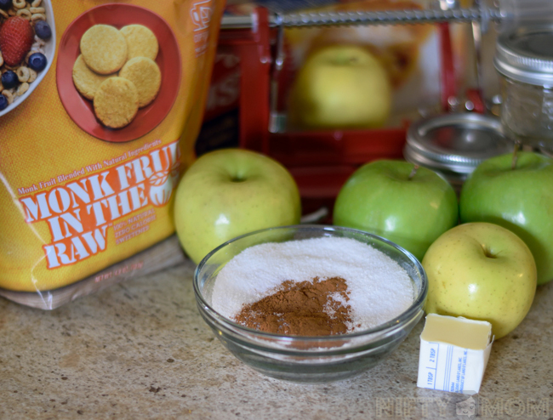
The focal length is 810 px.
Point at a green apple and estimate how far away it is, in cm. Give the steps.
Pixel: (232, 199)
Edge pixels: (174, 220), (292, 178)
Size in the image = √((292 - 174)² + (220 - 178)²) = 125 px
Physical size ≈ 8.6 cm
Depth = focal length · physical size / size in the image = 810 · 8.6 / 125 = 55.7 cm
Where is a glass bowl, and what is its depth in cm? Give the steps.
Pixel: (308, 349)
Edge pixels: (197, 306), (415, 323)
Size in the image = √((415 - 197)² + (323 - 306)²) = 219 px
Physical size ≈ 12.3 cm
Depth = focal length · physical size / size in the image = 810 · 12.3 / 219 = 45.5 cm
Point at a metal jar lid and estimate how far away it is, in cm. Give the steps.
Pixel: (455, 142)
Edge pixels: (405, 145), (510, 140)
Size in the image = √((510 - 405)² + (145 - 140)²) = 105 px
Physical size ≈ 8.5 cm
Depth = focal length · physical size / size in the image = 810 · 8.5 / 105 = 65.6 cm
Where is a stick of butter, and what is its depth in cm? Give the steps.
Pixel: (453, 354)
Edge pixels: (440, 389), (466, 319)
Size in the image = √((466 - 440)² + (389 - 319)²) = 75 px
Physical size ≈ 4.4 cm
Depth = focal length · physical size / size in the image = 810 · 4.4 / 75 = 47.5 cm
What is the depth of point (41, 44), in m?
0.492
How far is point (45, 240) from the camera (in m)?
0.526
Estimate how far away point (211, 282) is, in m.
0.516
